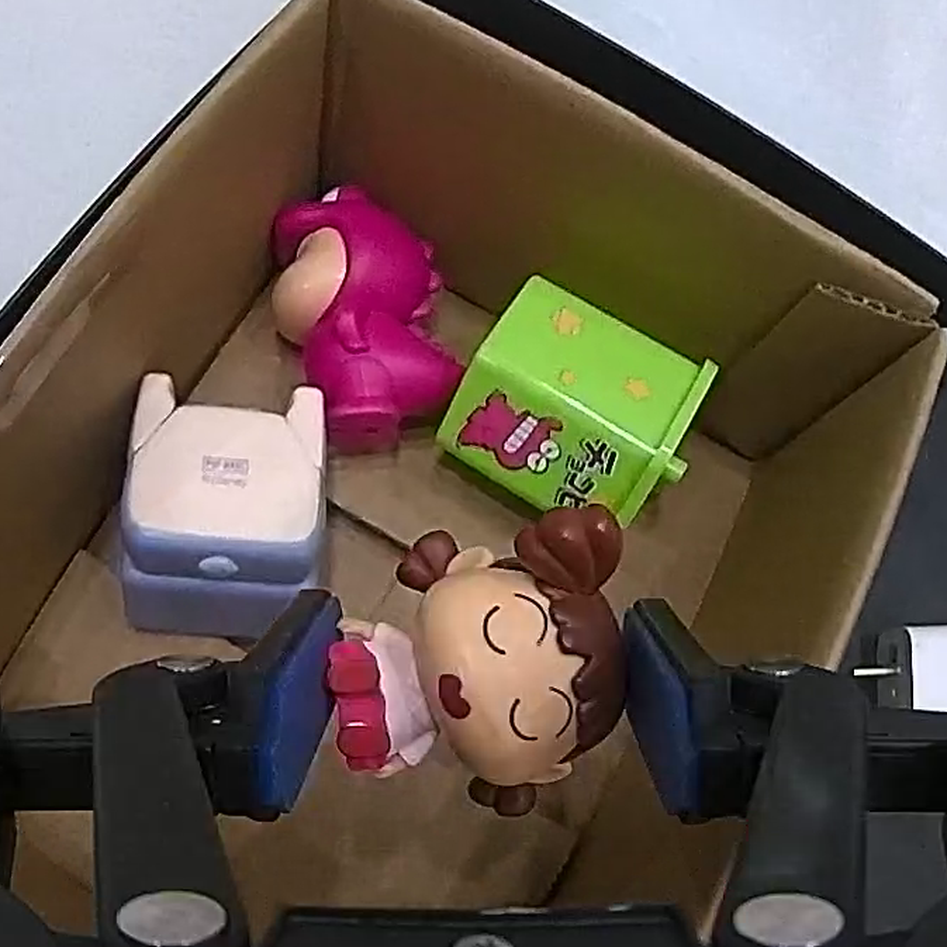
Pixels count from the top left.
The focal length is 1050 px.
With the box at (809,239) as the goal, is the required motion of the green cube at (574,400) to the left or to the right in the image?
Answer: right
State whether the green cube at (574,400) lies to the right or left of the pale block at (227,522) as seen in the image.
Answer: right
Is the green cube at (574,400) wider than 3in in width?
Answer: Nope
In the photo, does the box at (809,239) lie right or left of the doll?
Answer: right
